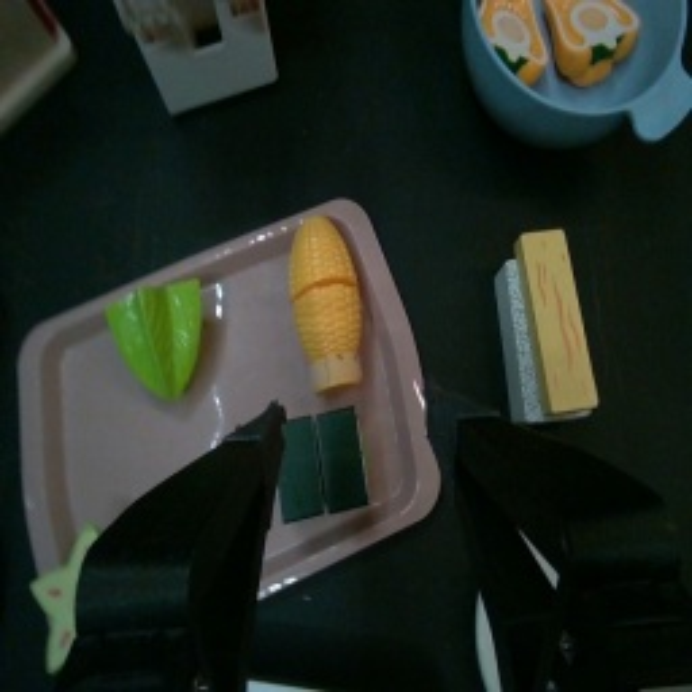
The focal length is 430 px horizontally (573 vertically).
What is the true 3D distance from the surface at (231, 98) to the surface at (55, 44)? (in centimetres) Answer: 11.2 cm.
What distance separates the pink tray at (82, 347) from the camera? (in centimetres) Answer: 25.4 cm.
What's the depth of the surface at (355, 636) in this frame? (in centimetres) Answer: 23.2 cm.
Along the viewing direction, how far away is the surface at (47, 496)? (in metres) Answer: 0.232 m.
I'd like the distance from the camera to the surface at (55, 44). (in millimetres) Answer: 272 mm.
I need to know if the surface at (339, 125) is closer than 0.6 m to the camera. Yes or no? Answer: Yes.
